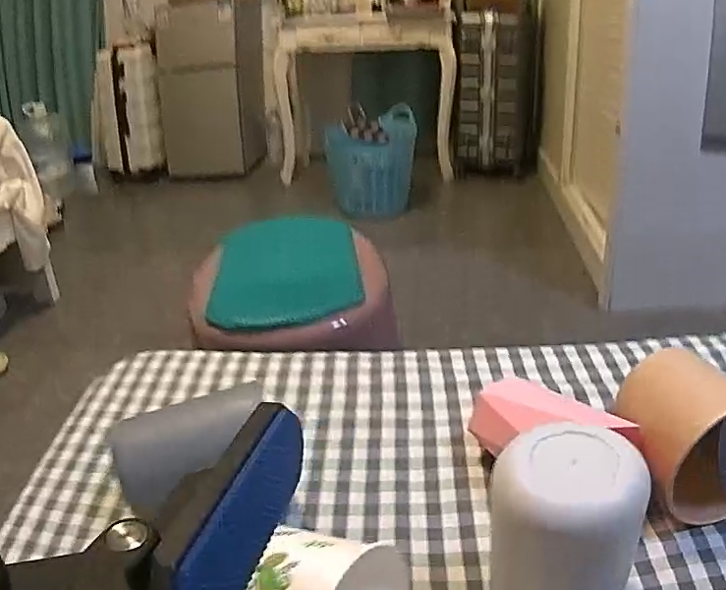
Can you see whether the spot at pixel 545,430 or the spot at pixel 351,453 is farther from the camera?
spot at pixel 351,453

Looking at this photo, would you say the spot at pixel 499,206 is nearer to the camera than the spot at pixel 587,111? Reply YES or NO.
NO

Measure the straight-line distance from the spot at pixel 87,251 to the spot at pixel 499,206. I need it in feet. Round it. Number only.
5

